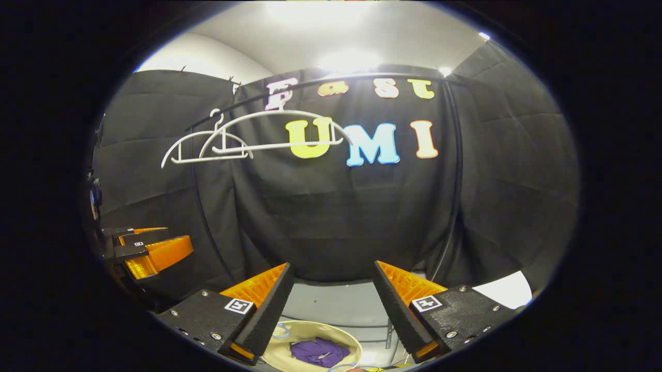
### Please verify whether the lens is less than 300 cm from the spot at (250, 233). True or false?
true

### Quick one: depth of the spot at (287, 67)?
216.7 cm

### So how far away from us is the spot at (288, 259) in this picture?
110.6 cm

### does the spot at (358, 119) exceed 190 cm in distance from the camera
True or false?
false

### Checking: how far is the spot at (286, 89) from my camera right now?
33.1 cm

